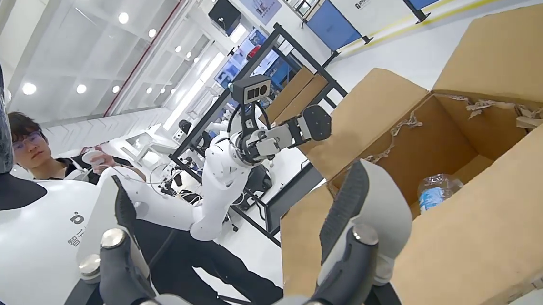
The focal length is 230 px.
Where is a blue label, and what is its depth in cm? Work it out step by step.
Position in the image: (432, 196)
Edges: (419, 204), (442, 191)
Size in pixels = √((442 - 419)² + (204 - 191)²) = 26 px
Real size ≈ 4.0 cm
Depth = focal length × real size / size in pixels = 230 × 4.0 / 26 = 35.4 cm
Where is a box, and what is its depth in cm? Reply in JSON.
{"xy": [483, 249], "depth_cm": 17.9}
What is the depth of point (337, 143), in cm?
46.9
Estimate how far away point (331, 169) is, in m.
0.457
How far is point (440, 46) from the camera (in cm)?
184.8
